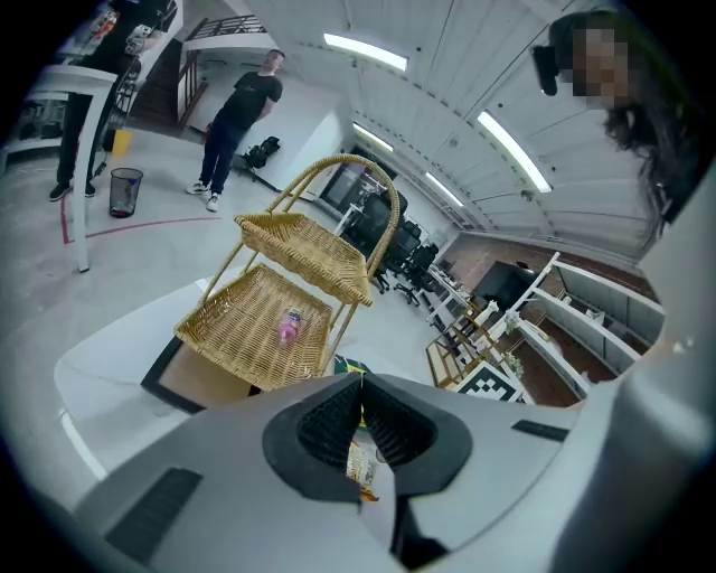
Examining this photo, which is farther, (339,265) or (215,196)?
(215,196)

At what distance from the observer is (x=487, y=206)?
10.539 feet

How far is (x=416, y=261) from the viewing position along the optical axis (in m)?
3.247

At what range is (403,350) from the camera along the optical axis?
1550 millimetres

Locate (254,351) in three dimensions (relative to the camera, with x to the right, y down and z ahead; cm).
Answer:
(-17.1, 10.2, 23.7)

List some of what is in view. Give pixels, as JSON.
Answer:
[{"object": "person", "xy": [241, 118]}, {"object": "bin", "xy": [126, 191]}, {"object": "basket", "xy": [281, 315]}]

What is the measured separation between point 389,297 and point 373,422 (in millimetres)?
2496

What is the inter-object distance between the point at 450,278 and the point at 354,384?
446.4cm

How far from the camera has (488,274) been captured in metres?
2.509

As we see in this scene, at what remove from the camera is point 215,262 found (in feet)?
2.906

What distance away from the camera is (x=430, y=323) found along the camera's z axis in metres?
2.843

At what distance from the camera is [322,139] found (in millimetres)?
3234

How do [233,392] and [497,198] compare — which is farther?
[497,198]

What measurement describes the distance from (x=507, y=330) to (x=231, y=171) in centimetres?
496.1

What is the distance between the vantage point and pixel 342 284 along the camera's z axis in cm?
15.3

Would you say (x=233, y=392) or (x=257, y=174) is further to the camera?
(x=257, y=174)

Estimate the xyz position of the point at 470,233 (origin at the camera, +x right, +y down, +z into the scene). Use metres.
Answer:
(3.180, -1.604, 4.252)

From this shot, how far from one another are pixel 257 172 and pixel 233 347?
457.1 centimetres
